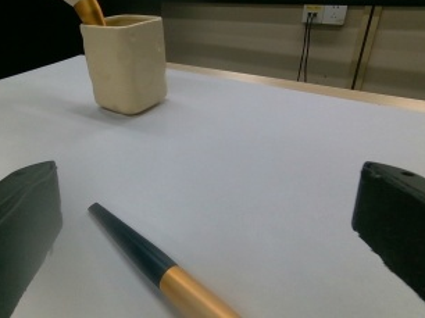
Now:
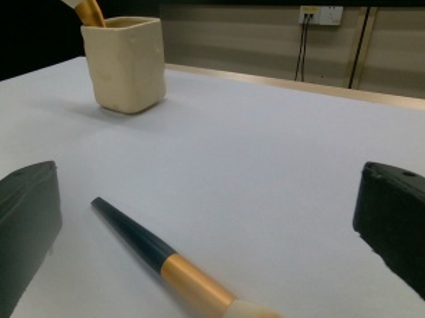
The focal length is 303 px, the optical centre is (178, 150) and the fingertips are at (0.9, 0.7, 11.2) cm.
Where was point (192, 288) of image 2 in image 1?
[192, 303]
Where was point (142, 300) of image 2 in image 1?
[139, 314]
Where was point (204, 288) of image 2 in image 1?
[205, 304]
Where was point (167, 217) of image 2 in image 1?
[166, 224]
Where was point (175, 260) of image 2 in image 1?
[175, 273]
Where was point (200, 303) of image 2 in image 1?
out of view
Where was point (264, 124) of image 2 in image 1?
[267, 126]
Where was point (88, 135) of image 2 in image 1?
[87, 136]
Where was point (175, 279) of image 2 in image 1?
[175, 294]
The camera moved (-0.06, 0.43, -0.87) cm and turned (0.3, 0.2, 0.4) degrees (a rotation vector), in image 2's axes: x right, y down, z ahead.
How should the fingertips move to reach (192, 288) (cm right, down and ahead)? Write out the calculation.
Same point in image 1: (192, 303)
Lens distortion: small
With the camera's turn undone = (192, 303) rotated by (-0.3, -0.2, -0.4) degrees = (192, 305)
Parallax in y = 305 - 288 = 17 px
Pixels from centre = 305 - 150 = 155 px
Depth = (focal length × move down - pixels from centre × move ahead) / parallax = (303 × 0.43 - 155 × (-0.87)) / 17 = (130.29 - (-134.85)) / 17 = 265.14 / 17 = 15.6 cm
Right of the camera = (x - centre x) × depth / focal length = (192 - 178) × 15.6 / 303 = 0.7 cm
Down from the camera = (y - centre y) × depth / focal length = (288 - 150) × 15.6 / 303 = 7.1 cm
From the fingertips = (right, down, depth) - fingertips = (0.7, 7.1, 15.6) - (0.9, 0.7, 11.2) = (-0.2, 6.4, 4.4) cm
Would closing now pinch that exact spot? no
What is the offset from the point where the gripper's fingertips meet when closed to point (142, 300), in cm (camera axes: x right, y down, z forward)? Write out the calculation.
Same point in image 1: (139, 314)
Lens distortion: small
With the camera's turn undone = (139, 314) rotated by (-0.3, -0.2, -0.4) degrees = (139, 316)
Parallax in y = 316 - 300 = 16 px
Pixels from centre = 316 - 150 = 166 px
Depth = (focal length × move down - pixels from centre × move ahead) / parallax = (303 × 0.43 - 166 × (-0.87)) / 16 = (130.29 - (-144.42)) / 16 = 274.71 / 16 = 17.2 cm
Right of the camera = (x - centre x) × depth / focal length = (142 - 178) × 17.2 / 303 = -2.0 cm
Down from the camera = (y - centre y) × depth / focal length = (300 - 150) × 17.2 / 303 = 8.5 cm
From the fingertips = (right, down, depth) - fingertips = (-2.0, 8.5, 17.2) - (0.9, 0.7, 11.2) = (-2.9, 7.8, 6.0) cm
Would closing now pinch that exact spot? no
